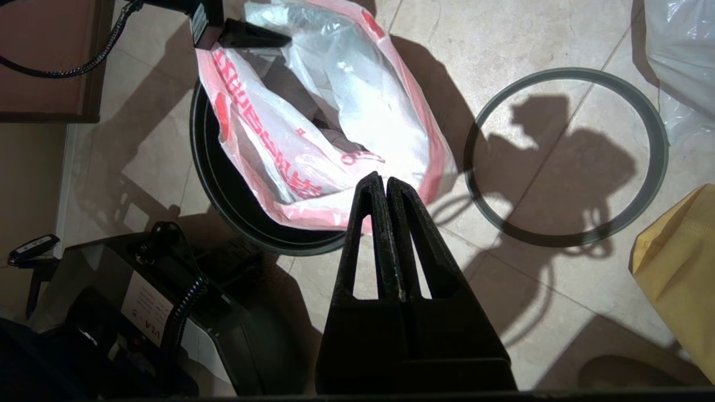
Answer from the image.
I want to know how far the surface at [38, 38] is from the camera. About 69.7 centimeters.
what is distance of the surface at [69, 197] to the camera About 94.7 centimeters.
Is the surface at [50, 140] or is the surface at [470, 191] the farther one from the camera? The surface at [50, 140].
Compare the depth of the surface at [171, 81] and the surface at [224, 265]. Which is farther? The surface at [171, 81].
Is the surface at [486, 280] less than 100 centimeters away from where the picture was taken? Return a boolean. True
